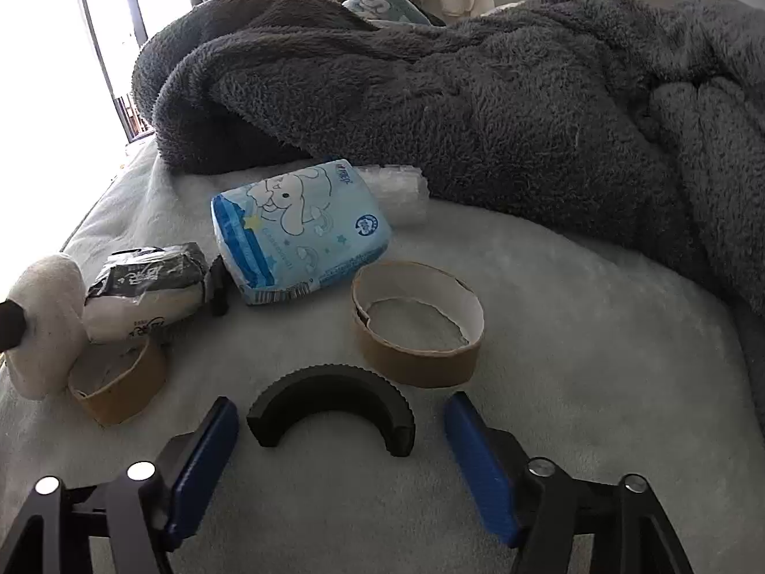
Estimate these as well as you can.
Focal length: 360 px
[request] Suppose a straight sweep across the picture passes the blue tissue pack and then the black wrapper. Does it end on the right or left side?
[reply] left
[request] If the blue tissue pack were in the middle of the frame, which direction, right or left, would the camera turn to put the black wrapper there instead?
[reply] left
